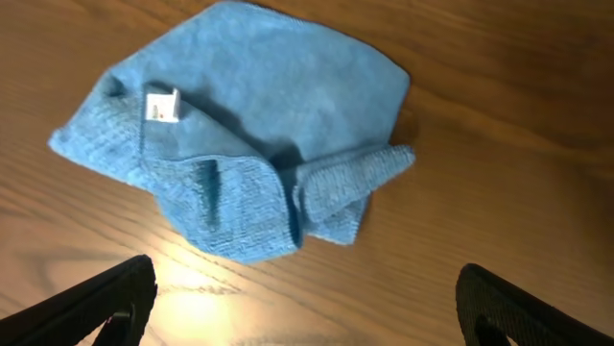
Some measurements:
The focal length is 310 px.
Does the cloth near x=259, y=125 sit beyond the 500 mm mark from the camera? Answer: No
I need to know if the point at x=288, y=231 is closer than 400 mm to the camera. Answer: Yes
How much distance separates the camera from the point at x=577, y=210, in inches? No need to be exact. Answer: It's about 9 in away.
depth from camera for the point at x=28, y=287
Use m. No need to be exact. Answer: 0.27 m.
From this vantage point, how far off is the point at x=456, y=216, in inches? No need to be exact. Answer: 10 in or so.
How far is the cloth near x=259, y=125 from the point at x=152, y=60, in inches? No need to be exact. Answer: 4 in or so.
